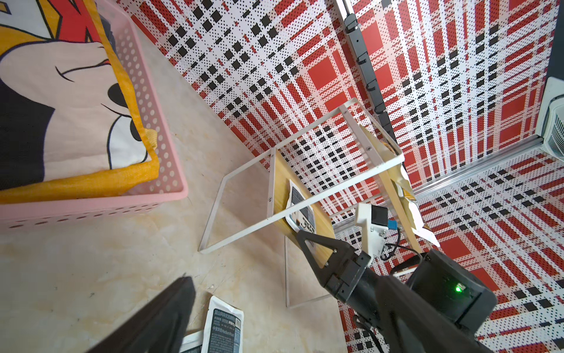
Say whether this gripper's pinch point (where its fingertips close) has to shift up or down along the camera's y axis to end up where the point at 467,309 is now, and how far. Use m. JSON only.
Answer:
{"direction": "down", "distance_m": 0.080}

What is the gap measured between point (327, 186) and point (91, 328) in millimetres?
820

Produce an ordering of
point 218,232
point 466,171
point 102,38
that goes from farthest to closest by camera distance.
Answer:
1. point 466,171
2. point 218,232
3. point 102,38

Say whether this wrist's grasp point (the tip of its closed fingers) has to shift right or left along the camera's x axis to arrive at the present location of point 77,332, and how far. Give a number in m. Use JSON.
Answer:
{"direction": "left", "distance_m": 0.210}

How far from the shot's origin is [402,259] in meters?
0.82

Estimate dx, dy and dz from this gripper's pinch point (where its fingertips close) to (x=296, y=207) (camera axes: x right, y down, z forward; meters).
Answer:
(0.017, -0.004, 0.202)

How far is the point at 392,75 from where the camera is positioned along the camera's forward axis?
617 millimetres

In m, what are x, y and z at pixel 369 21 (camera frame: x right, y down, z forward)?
(0.225, -0.380, 0.528)

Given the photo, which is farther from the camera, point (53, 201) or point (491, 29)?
point (491, 29)

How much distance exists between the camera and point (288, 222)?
331mm

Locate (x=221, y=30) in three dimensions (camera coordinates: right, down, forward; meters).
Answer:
(-0.173, -0.366, 0.539)

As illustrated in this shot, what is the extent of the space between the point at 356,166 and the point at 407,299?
0.82 meters

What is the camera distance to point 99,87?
0.23 metres

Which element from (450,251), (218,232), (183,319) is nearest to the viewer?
(183,319)

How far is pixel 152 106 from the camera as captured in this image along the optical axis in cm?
31.9

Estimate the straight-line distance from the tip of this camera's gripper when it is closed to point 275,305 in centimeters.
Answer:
44.6

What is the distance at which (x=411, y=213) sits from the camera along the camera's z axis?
1.065 ft

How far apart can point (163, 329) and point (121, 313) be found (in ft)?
0.77

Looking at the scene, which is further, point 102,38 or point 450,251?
point 450,251

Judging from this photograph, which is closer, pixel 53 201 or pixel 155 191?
pixel 53 201

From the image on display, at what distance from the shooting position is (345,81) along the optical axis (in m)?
0.63

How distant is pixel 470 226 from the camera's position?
2.469 feet

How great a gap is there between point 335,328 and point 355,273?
57.7 centimetres

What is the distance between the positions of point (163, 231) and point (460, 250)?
95.1 centimetres

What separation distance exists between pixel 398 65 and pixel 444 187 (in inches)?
23.15

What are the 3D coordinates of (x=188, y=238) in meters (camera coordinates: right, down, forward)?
(-0.173, 0.107, 0.353)

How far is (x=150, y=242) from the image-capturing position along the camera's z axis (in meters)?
0.30
